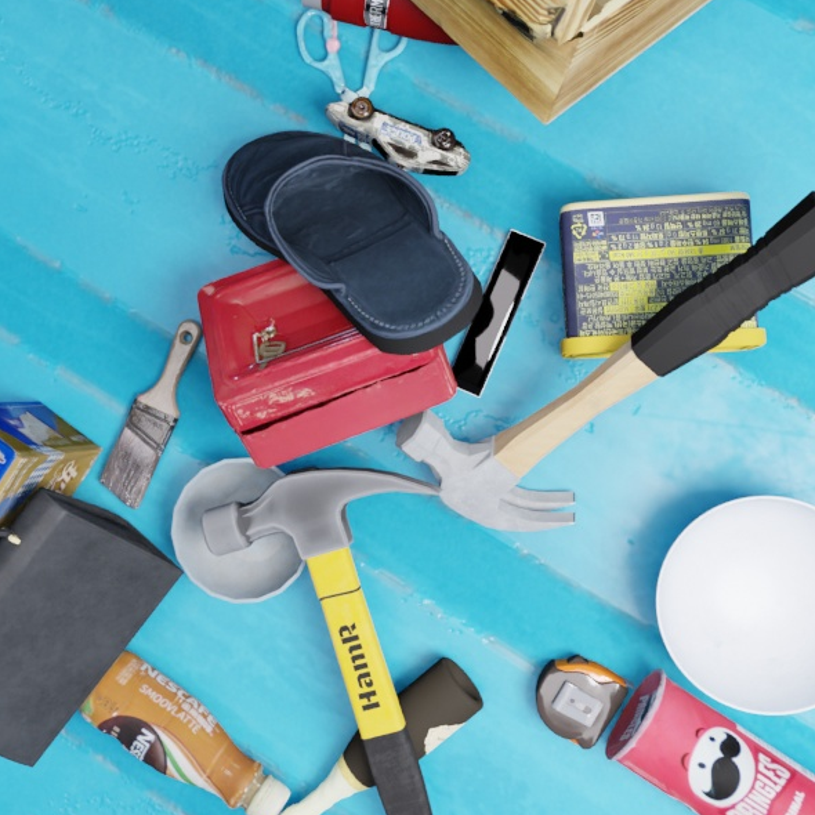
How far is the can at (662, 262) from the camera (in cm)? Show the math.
Edge pixels: (560, 241), (754, 241)
True size ~ 13.6 cm
Size in pixels = 754 - 560 = 194 px
Focal length ~ 1270 px
Depth = focal length * true size / size in pixels = 1270 * 13.6 / 194 = 89.0 cm
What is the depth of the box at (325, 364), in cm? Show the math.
Edge pixels: (231, 428), (445, 349)
True size ~ 16.0 cm
Size in pixels = sqrt((445 - 231)**2 + (428 - 349)**2) = 228 px
Depth = focal length * true size / size in pixels = 1270 * 16.0 / 228 = 89.1 cm
